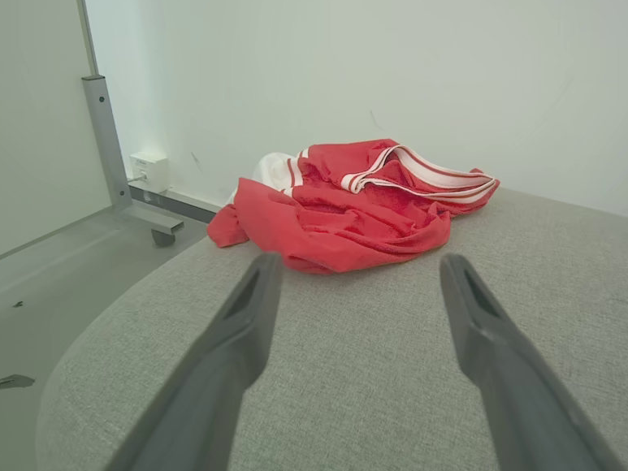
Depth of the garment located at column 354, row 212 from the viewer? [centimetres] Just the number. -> 35.5
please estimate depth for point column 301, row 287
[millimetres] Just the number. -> 318
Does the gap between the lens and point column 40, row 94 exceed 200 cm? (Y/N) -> N
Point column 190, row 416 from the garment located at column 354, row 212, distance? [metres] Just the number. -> 0.301
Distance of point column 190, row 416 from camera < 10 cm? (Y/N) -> Y
